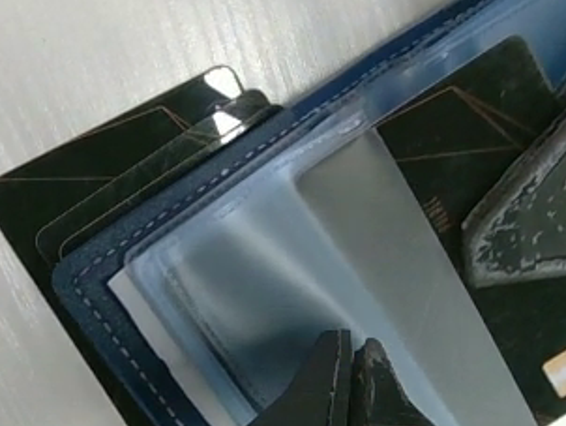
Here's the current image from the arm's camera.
What's the z-distance of the spot at pixel (497, 23) from the camera? Answer in a sentence. -> Its depth is about 16.7 cm.
Estimate the distance between the camera and the spot at pixel (514, 152). Answer in a sentence. -> It's roughly 15.1 cm from the lens.
For this image, determine the depth of the spot at pixel (430, 246). Tell me briefly. -> Roughly 15.3 cm.
From the camera, how far is the spot at pixel (64, 25)? Answer in a sentence. -> Its depth is about 13.8 cm.
how far is it the spot at pixel (514, 152) to the spot at pixel (430, 246)
Tell me briefly. -> Roughly 2.6 cm.
Please tell me the depth of the spot at pixel (330, 248) as seen from the camera. Tell me briefly. -> Somewhere near 14.9 cm.
What's the distance between the spot at pixel (418, 258) and the spot at pixel (497, 23)? Tell me briefly. -> About 5.8 cm.
